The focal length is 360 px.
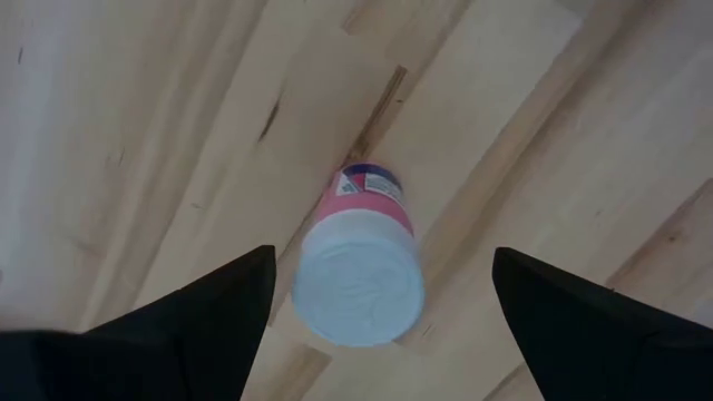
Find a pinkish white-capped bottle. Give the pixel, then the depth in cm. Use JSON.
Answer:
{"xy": [359, 277], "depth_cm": 9.8}

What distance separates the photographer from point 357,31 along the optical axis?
0.147 metres

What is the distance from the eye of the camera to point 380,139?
162 mm

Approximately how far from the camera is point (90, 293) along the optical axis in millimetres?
200

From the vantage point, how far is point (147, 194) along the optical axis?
0.177m

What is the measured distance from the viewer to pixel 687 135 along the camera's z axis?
0.155m

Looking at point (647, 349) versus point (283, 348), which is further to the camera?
point (283, 348)

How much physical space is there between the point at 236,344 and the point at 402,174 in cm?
11.0

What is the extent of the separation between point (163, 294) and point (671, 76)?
0.263 metres

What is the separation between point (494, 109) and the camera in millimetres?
155

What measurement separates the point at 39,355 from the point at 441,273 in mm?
169

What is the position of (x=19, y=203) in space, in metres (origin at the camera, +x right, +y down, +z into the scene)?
(-0.173, 0.000, 0.182)

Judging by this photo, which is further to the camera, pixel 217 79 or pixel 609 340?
pixel 217 79

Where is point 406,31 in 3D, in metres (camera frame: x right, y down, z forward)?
(0.019, -0.070, 0.146)

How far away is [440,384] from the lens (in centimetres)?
21.2

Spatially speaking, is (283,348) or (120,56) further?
(283,348)

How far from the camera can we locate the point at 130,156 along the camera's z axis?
0.558 feet

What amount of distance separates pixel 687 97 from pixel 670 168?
1.22 inches
